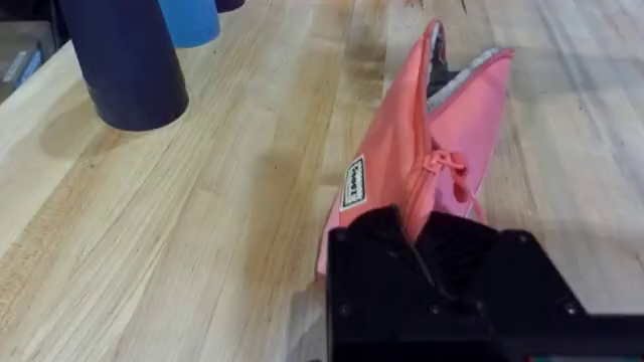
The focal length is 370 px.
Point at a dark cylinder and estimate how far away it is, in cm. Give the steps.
Location: (128, 60)
Edges: (82, 72), (171, 44)
Span in the image = sqrt((171 - 82)^2 + (72 - 44)^2) = 93 px
True span ≈ 6.7 cm
Distance from the camera = focal length * true span / span in the image = 370 * 6.7 / 93 = 26.7 cm
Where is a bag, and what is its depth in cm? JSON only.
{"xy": [417, 169], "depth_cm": 19.1}
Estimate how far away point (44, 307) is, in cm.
21.4
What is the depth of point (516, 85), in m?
0.41
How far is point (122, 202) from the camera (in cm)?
26.1
